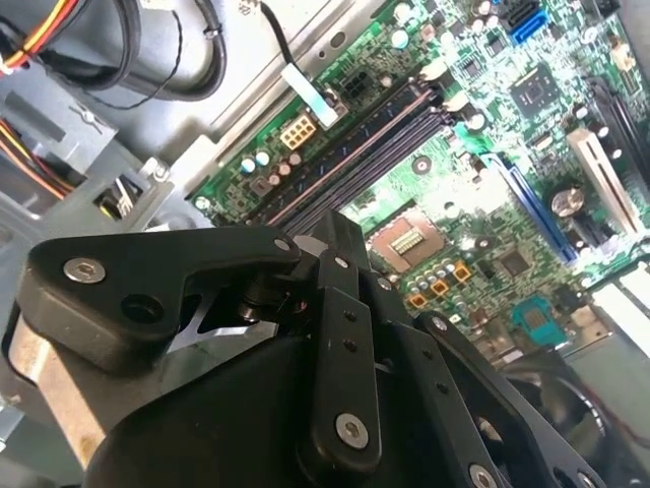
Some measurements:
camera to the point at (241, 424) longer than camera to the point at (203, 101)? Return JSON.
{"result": false}
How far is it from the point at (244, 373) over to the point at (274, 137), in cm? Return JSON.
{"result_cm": 18.4}
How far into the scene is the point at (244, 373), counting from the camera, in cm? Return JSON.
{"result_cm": 7.2}
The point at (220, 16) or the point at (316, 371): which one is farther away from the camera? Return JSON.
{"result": "point at (220, 16)"}
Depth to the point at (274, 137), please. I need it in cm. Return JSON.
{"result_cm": 23.4}
